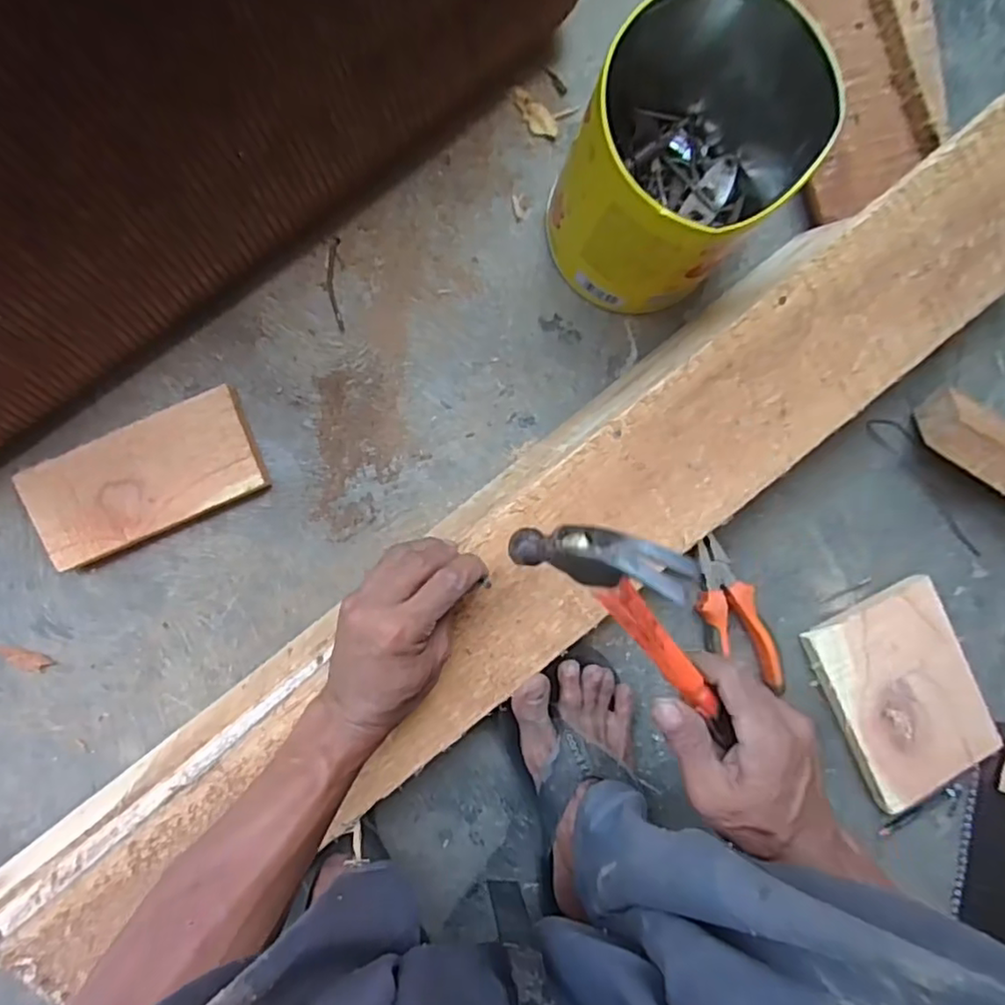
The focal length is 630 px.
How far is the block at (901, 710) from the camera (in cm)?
56.7
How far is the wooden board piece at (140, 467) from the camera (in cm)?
51.6
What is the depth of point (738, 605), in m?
0.537
